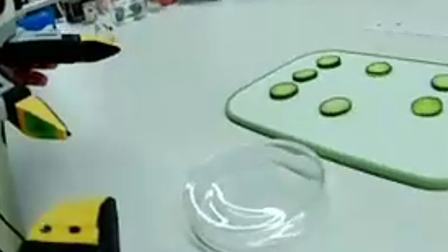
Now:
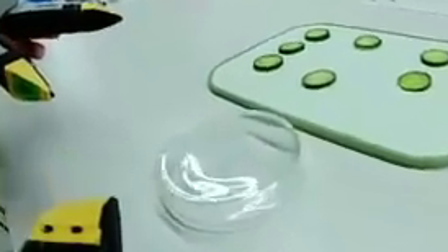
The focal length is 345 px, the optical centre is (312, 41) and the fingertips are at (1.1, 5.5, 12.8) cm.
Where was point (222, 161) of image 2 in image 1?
[248, 189]
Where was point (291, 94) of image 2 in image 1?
[310, 121]
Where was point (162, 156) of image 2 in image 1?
[190, 186]
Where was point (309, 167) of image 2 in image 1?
[333, 194]
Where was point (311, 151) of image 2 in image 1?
[335, 178]
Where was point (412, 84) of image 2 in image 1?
[425, 109]
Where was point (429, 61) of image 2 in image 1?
[439, 86]
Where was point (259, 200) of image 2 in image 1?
[285, 228]
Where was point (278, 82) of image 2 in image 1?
[296, 110]
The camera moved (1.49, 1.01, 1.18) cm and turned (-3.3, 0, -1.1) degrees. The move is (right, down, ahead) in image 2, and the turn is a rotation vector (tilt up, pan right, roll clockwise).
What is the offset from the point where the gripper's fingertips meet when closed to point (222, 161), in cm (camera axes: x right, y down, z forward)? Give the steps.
Match in image 1: (248, 189)
Lens distortion: large, but it mostly cancels out here
Corrected for the turn = (248, 189) rotated by (3.3, 0, 1.1) degrees = (247, 165)
Parallax in x = 247 - 222 = 25 px
Pixels from centre = 247 - 312 = -65 px
Depth = (focal length * move right - pixels from centre * move ahead) / parallax = (345 * 1.49 - (-65) * 1.18) / 25 = (514.05 - (-76.7)) / 25 = 590.75 / 25 = 23.6 cm
Right of the camera ~ -6.6 cm
Down from the camera ~ 8.8 cm
Offset = (right, down, depth) - fingertips = (-6.6, 8.8, 23.6) - (1.1, 5.5, 12.8) = (-7.7, 3.3, 10.8) cm
Would closing now pinch that exact spot? no
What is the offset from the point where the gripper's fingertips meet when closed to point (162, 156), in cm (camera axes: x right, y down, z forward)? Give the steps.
Match in image 1: (190, 186)
Lens distortion: too large to triangulate
Estimated depth ~ 25.1 cm
Right of the camera ~ -12.2 cm
Down from the camera ~ 9.4 cm
Offset = (right, down, depth) - fingertips = (-12.2, 9.4, 25.1) - (1.1, 5.5, 12.8) = (-13.3, 3.9, 12.3) cm
Would closing now pinch that exact spot? no
